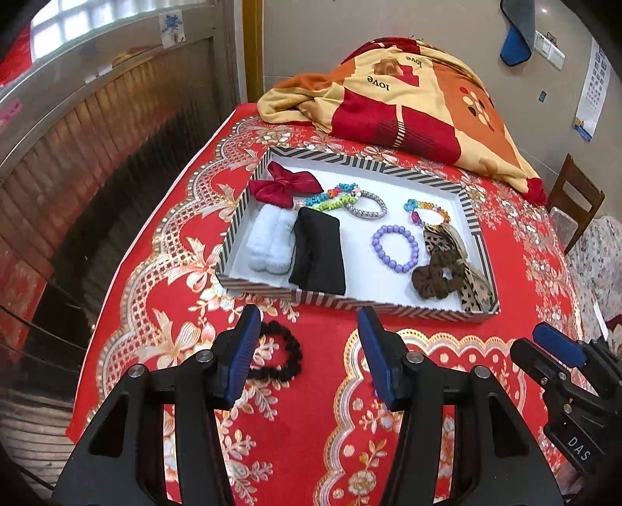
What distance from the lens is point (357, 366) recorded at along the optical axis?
0.216 m

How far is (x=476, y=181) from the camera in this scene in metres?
0.411

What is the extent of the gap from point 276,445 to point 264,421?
2.8 cm

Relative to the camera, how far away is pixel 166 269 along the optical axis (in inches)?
10.14

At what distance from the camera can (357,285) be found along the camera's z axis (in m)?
0.263

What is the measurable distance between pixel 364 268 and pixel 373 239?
0.137 feet

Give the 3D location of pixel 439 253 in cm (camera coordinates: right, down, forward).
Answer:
(16.5, -0.2, 26.9)

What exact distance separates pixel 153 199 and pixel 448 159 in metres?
0.626

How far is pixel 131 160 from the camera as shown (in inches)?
13.08

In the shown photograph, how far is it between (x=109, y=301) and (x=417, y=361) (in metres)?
0.333

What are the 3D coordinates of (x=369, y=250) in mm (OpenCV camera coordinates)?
(76, -5, 289)

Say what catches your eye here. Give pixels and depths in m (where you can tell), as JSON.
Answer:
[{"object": "striped tray", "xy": [350, 302], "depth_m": 0.221}, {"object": "counter", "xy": [505, 350]}]

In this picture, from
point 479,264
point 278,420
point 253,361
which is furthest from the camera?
point 479,264

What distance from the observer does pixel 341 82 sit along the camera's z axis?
41.1cm

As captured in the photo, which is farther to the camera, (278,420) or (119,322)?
(119,322)

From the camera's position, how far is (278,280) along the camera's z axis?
25.8 cm

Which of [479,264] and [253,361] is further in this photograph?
[479,264]

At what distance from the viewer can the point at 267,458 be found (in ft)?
0.529
